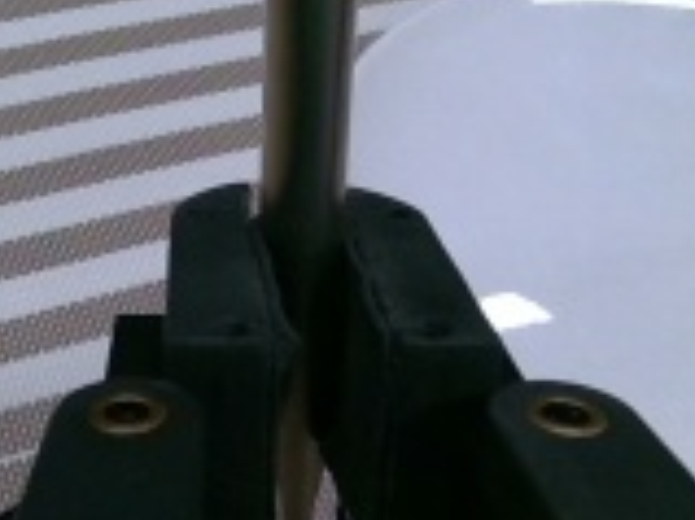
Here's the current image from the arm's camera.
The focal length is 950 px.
depth from camera for pixel x=631, y=251
Answer:
267mm.
What distance is pixel x=675, y=19 from the camera at?
Answer:
308mm.
what depth is pixel x=679, y=303 at
Answer:
261mm.
What's the camera's distance to pixel x=653, y=45?
Answer:
306mm.
Estimate how far from the lens pixel x=539, y=399 is.
Answer:
78mm.
